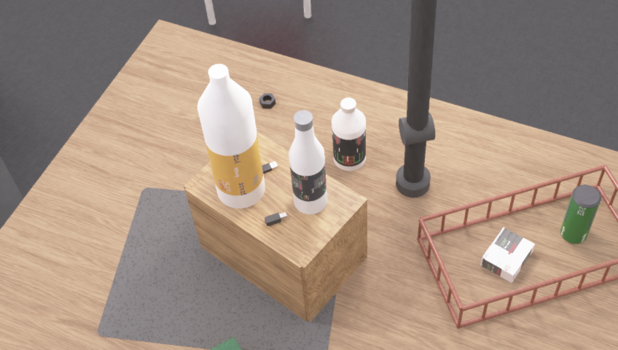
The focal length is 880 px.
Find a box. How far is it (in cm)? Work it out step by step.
Position in the image: (507, 254)
Edge pixels: (494, 273), (519, 236)
Apparent size = sqrt((519 - 494)^2 + (273 - 236)^2) = 45 px
Physical size: about 9.1 cm
Distance from the camera = focal length * physical size / apparent size = 880 * 9.1 / 45 = 178.0 cm
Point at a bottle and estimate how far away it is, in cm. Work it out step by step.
Position in the image: (231, 140)
Edge pixels: (205, 141), (256, 130)
Apparent size = sqrt((256 - 205)^2 + (141 - 130)^2) = 52 px
Physical size: about 8.5 cm
Distance from the camera = focal length * physical size / apparent size = 880 * 8.5 / 52 = 143.8 cm
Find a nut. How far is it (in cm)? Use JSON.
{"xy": [267, 98], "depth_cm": 199.3}
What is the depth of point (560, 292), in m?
1.66
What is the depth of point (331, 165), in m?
1.88
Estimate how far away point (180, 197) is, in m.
1.85
